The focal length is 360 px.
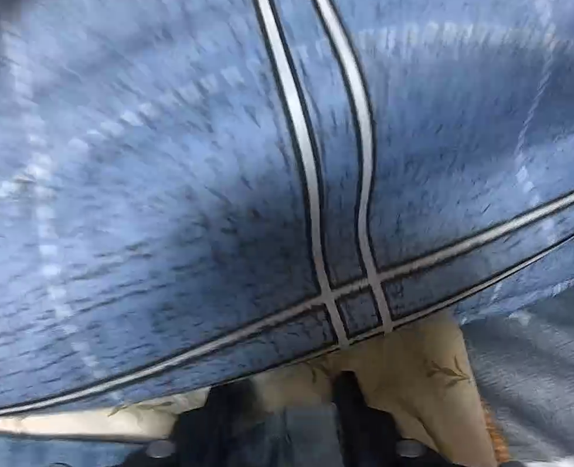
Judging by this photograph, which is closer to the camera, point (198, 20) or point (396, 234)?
point (198, 20)

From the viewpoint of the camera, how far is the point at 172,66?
0.080 m

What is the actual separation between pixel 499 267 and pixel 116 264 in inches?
4.85

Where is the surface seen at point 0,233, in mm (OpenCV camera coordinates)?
(-86, -4, 83)

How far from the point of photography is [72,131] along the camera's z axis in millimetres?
81

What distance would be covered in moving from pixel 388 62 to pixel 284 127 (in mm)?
32

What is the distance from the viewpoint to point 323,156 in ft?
0.281

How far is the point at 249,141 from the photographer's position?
83 mm

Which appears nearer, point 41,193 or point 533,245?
point 41,193

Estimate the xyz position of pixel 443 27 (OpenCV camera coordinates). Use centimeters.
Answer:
(4.2, -5.8, 8.1)

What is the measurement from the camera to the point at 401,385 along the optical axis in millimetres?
107

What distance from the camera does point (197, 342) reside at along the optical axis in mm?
93

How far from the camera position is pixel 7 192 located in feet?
0.270

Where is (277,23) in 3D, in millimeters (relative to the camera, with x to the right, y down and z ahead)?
(-2, -53, 80)

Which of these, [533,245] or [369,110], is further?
[533,245]

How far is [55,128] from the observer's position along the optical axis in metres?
0.081

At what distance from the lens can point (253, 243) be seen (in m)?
0.090

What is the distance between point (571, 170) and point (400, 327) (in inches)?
3.86

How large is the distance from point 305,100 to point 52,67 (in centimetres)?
7.1

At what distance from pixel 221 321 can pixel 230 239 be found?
0.075ft
